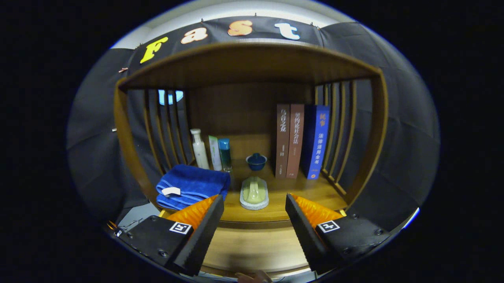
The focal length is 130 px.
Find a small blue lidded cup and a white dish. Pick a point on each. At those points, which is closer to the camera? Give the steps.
Small blue lidded cup: at (256, 161), depth ≈ 44.0 cm
White dish: at (254, 193), depth ≈ 28.3 cm
Compare the depths: 28.3 < 44.0
Answer: white dish
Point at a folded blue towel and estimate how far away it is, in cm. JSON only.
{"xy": [193, 184], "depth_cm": 29.1}
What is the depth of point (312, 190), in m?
0.333
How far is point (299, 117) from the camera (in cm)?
32.6
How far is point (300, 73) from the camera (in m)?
0.276
